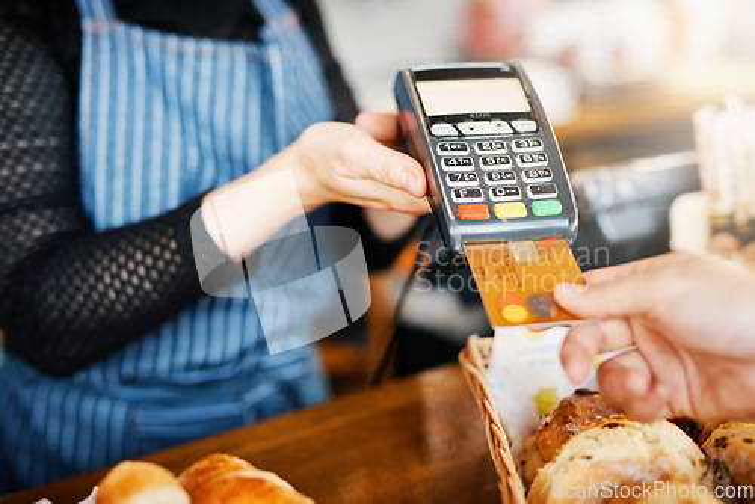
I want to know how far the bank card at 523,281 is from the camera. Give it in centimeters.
Roughly 42.7 centimeters from the viewpoint.
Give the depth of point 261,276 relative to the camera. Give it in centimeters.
59.9 centimeters from the camera.
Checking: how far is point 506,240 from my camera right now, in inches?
About 17.7 inches from the camera.
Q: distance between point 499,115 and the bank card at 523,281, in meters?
About 0.114 meters, straight-line.
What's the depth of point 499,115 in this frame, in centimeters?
49.5 centimeters, roughly.
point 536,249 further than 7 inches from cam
Yes.
